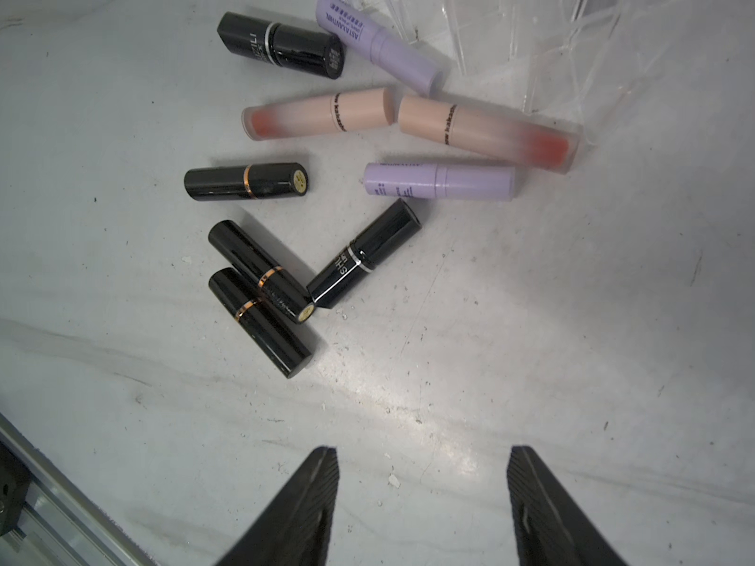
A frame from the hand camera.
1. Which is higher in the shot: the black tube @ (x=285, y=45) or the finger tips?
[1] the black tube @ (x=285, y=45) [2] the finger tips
1
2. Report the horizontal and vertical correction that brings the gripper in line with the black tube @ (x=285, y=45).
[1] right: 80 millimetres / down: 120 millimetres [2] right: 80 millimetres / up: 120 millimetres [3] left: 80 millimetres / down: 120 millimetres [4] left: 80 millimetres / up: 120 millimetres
4
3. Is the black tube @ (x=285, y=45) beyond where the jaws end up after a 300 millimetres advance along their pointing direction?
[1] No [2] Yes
1
